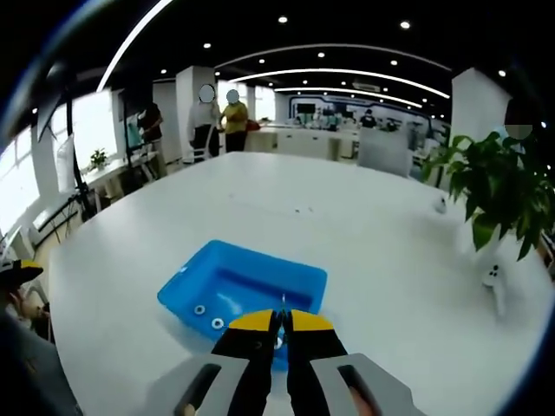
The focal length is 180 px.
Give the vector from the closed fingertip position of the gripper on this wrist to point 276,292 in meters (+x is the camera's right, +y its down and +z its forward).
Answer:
(-0.009, 0.035, 0.107)

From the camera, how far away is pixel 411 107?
3.537 m

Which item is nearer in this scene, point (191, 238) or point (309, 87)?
point (191, 238)

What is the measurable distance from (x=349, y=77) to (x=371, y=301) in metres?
5.536

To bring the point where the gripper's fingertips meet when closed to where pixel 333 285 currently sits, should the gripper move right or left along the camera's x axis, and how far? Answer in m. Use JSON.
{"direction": "right", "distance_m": 0.074}

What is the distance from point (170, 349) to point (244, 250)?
0.167 metres

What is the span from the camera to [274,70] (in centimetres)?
366.0

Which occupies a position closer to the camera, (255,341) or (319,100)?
(255,341)

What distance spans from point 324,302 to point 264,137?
3265 mm

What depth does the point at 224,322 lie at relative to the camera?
0.192m

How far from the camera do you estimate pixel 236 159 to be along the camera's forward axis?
90.3 cm

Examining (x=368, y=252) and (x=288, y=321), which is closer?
(x=288, y=321)

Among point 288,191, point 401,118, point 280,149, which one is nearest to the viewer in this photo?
point 288,191

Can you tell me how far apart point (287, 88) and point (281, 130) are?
3686mm

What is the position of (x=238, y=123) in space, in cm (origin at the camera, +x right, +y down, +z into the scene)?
(-63.4, -146.5, 244.9)

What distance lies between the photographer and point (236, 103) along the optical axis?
2281 millimetres

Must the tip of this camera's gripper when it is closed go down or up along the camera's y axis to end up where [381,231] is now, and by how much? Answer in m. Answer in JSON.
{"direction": "up", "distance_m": 0.036}

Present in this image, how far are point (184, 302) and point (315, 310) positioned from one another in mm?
164

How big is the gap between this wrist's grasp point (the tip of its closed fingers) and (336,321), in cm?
11.7

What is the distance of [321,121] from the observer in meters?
4.575

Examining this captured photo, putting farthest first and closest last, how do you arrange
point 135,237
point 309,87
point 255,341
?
point 309,87, point 135,237, point 255,341

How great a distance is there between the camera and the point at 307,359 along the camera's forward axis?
0.180 feet

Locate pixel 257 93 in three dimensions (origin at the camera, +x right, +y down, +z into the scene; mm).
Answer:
(-722, -4026, 4762)

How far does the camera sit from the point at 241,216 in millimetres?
412

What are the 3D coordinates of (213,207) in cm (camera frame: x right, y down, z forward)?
(-17.0, -3.3, 45.0)

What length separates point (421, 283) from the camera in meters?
0.227

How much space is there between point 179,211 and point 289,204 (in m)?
0.287
